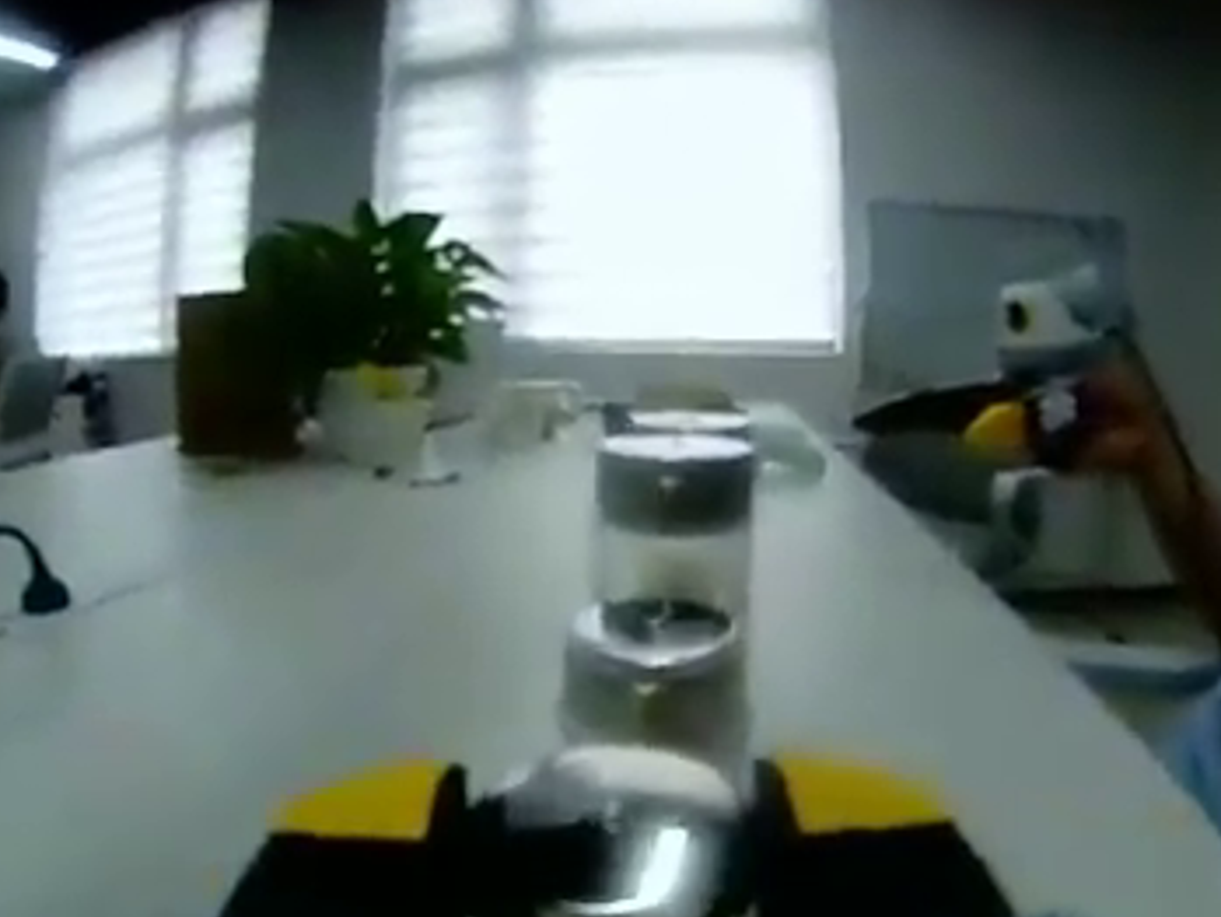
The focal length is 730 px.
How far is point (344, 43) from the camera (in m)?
2.651
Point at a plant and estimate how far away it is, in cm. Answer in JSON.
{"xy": [372, 292], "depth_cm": 95.0}
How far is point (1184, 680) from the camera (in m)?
0.426
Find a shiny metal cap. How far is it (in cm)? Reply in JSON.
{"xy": [659, 484], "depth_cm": 22.9}
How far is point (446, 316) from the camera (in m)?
1.036
